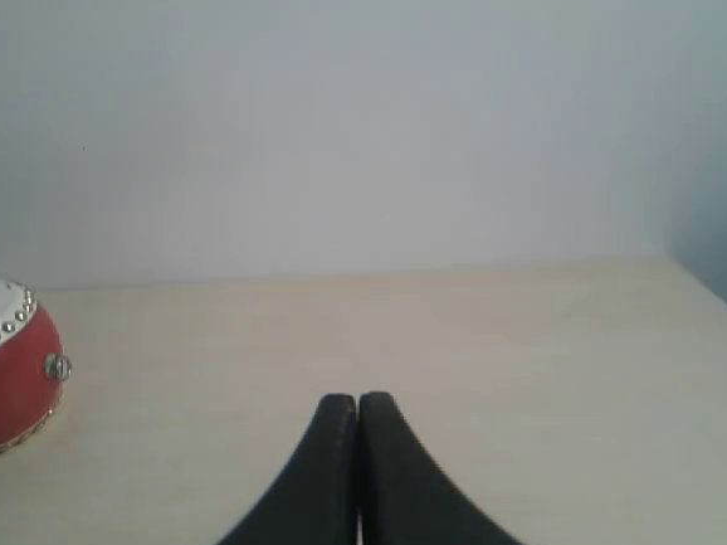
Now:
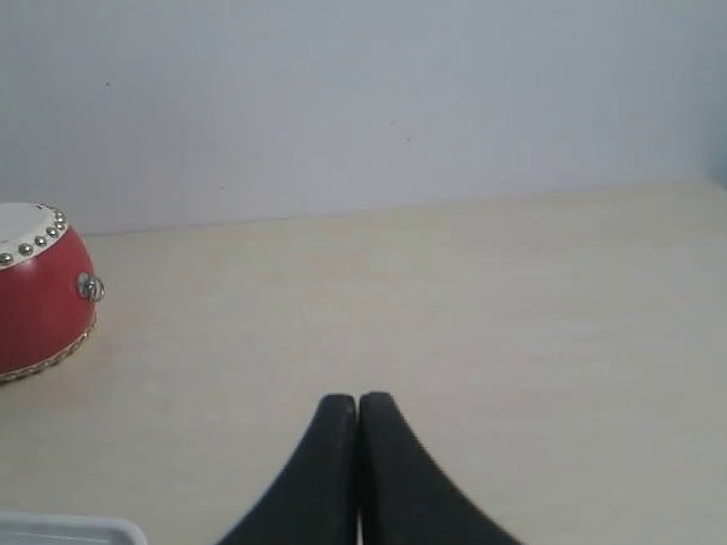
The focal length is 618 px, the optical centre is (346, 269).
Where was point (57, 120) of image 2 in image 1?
[30, 182]
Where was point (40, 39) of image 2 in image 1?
[16, 106]
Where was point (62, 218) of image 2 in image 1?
[31, 298]
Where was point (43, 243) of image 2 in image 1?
[11, 329]
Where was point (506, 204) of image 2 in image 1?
[475, 274]
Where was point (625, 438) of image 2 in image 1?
out of view
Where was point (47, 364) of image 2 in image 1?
[10, 444]
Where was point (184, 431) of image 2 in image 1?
[147, 534]
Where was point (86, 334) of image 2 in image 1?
[51, 410]
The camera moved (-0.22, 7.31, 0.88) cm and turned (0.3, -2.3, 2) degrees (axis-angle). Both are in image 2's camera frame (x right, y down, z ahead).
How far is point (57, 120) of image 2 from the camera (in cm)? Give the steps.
Same point in image 1: (30, 182)
Lens distortion: small
Corrected for the turn = (30, 182) rotated by (-0.3, 2.3, -2) degrees = (58, 197)
Shift in y = 197 − 120 = 77 px
Pixels from centre = 197 − 269 = -72 px
Depth = (focal length × move down − pixels from centre × move ahead) ÷ shift = (618 × 7.31 − (-72) × 0.88) ÷ 77 = (4517.58 − (-63.36)) ÷ 77 = 4580.94 ÷ 77 = 59.5 cm
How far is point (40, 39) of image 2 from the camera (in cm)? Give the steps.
Same point in image 1: (16, 106)
Lens distortion: small
Corrected for the turn = (16, 106) rotated by (-0.3, 2.3, -2) degrees = (42, 124)
Shift in y = 124 − 39 = 85 px
Pixels from centre = 124 − 269 = -145 px
Depth = (focal length × move down − pixels from centre × move ahead) ÷ shift = (618 × 7.31 − (-145) × 0.88) ÷ 85 = (4517.58 − (-127.6)) ÷ 85 = 4645.18 ÷ 85 = 54.6 cm
